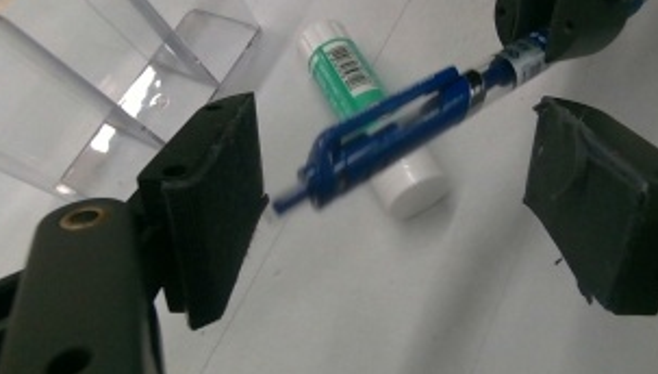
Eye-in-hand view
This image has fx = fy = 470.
> Could you estimate how far the glue stick seen at (344, 66) is from the camera?
19.7 cm
> Distance of the pen seen at (383, 131) from camera < 6.7 cm? (yes/no)
No
> What is the distance between the camera and pixel (233, 240)?
9.7 cm
> Camera-to-pixel (626, 155) range?
7.9 cm
